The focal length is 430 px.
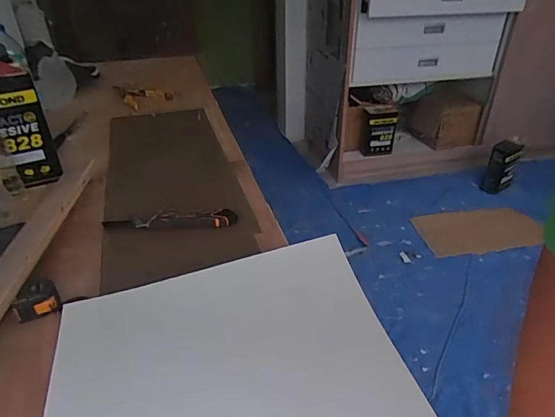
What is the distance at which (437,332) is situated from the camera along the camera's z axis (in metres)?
1.412

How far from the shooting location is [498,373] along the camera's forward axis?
49.30 inches

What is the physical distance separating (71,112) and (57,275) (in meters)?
0.781

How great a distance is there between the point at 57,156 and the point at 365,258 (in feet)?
3.736

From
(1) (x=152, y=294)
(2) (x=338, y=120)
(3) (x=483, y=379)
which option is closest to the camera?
(1) (x=152, y=294)

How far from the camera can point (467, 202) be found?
6.814 ft

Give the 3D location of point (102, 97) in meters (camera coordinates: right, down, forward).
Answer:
(-0.608, -0.381, 1.596)

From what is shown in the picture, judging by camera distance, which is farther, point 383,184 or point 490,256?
point 383,184

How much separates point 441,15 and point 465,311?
1.245 m

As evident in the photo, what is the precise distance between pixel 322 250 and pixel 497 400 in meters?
0.860

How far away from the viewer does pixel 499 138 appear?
7.615 feet

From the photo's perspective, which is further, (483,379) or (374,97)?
(374,97)

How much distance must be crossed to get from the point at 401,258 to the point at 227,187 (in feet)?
2.762

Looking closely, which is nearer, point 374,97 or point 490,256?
point 490,256

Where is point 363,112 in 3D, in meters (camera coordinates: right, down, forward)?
(0.435, -0.471, 2.189)

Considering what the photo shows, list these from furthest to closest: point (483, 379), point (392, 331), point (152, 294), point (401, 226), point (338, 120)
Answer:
point (338, 120) > point (401, 226) > point (392, 331) > point (483, 379) > point (152, 294)

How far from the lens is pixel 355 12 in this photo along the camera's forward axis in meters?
1.924

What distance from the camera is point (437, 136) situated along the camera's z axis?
2.326m

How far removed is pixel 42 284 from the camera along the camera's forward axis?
0.682 meters

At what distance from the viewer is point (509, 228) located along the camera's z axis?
1961 mm

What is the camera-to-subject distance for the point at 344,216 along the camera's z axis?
6.513ft

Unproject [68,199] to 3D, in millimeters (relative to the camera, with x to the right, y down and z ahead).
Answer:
(-411, -15, 892)

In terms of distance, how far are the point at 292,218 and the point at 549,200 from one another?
120.6 cm
